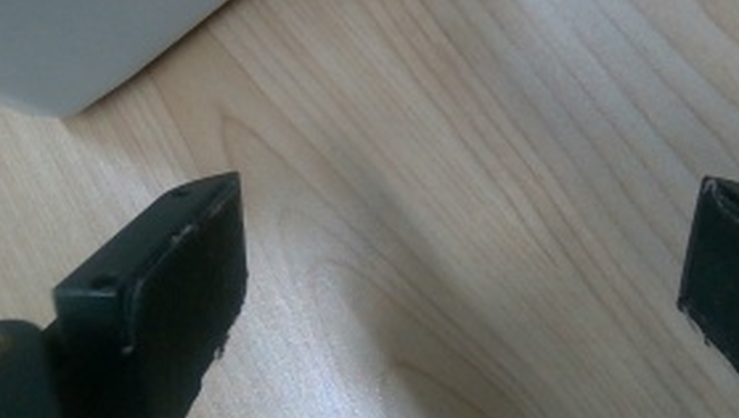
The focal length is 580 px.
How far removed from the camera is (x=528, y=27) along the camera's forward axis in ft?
0.460

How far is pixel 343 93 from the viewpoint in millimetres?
148

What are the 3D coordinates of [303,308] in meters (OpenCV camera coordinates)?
(-0.016, 0.024, 0.140)

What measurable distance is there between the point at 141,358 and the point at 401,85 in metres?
0.097

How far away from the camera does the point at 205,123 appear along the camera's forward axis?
0.154 metres

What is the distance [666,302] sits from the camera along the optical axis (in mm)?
123

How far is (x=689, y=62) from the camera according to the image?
13.0 cm

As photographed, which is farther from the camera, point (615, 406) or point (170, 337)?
point (615, 406)

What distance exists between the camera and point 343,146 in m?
0.145

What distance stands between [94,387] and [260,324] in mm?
75

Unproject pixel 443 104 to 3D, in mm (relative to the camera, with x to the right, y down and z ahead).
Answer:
(19, -26, 141)

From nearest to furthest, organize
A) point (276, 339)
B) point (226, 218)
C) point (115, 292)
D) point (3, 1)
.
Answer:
point (115, 292) → point (226, 218) → point (3, 1) → point (276, 339)

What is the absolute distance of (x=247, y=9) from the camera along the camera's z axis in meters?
0.158

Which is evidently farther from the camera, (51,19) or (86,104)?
(86,104)

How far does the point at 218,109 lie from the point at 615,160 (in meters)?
0.101

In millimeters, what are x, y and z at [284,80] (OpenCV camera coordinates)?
(-22, -34, 152)

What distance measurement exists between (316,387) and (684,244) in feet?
0.293

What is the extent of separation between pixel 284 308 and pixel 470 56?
7.7 centimetres

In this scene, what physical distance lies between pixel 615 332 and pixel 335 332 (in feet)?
0.208

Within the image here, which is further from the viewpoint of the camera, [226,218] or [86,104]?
[86,104]

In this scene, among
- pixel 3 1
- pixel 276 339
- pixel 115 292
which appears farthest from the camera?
pixel 276 339

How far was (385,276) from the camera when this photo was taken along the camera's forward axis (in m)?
0.137

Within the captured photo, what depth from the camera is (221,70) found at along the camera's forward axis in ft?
0.512
